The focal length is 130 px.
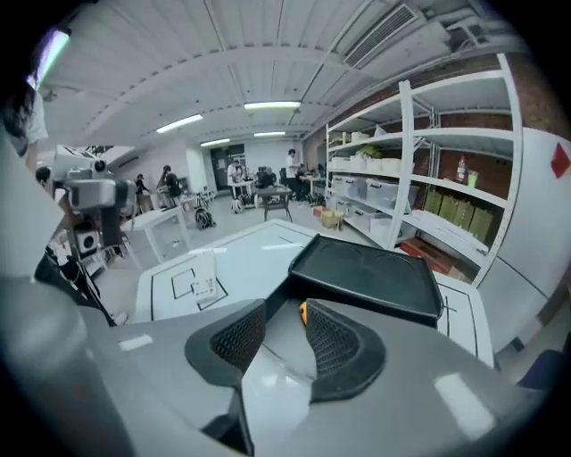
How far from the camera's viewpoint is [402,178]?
1.08m

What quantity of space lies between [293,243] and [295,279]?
0.23 metres

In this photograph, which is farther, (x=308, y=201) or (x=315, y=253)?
(x=308, y=201)

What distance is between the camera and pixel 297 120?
3.92 meters

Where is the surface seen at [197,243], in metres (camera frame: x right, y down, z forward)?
(-1.520, 0.225, 2.081)

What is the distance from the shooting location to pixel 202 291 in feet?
0.81

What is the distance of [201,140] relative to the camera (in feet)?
14.46

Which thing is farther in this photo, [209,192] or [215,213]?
[209,192]

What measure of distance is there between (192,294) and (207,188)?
5.99 metres

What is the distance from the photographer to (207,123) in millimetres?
3205

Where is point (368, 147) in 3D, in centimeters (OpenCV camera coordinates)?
(125.4, -125.6, 166.7)

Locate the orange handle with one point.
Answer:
[303, 313]

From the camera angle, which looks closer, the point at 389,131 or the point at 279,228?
the point at 279,228

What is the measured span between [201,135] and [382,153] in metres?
5.84

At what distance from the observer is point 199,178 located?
4.64 m

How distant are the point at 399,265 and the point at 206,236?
2677 mm

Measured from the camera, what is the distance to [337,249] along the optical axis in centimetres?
27.0

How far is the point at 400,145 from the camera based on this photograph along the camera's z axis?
54.28 inches
